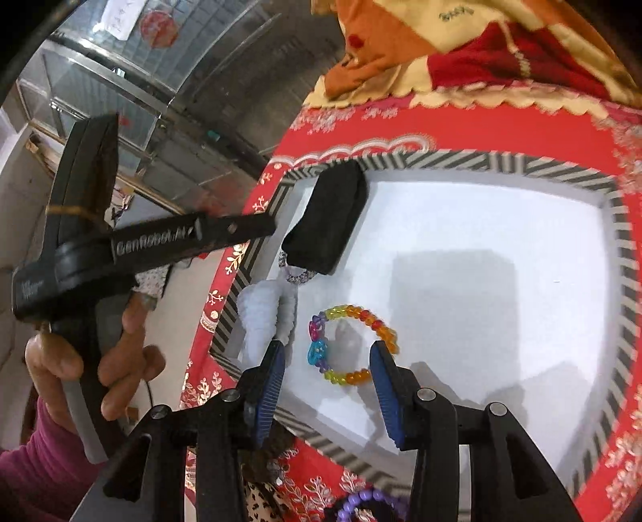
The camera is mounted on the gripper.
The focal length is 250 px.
Question: Figure out the depth difference between the point at (287, 294) and the closer point at (475, 426)
No need to be exact. Tell me briefly.
Answer: By about 16 centimetres.

Question: Figure out the depth difference between the point at (366, 381) and the closer point at (490, 274)
No need to be exact. Tell me briefly.
Answer: By about 3 centimetres.

Question: Figure out the depth difference between the point at (189, 202) and the closer point at (118, 268)
No need to be exact. Tell me briefly.
Answer: By about 189 centimetres.

Question: From this vantage point, how far off is the point at (125, 227)? No need to be exact. Tell me briefly.
Answer: Around 8 centimetres.

Question: Measure how far the point at (125, 227) and the point at (287, 294) are from each other. No need to be exact. Tell me briefly.
Answer: roughly 16 centimetres

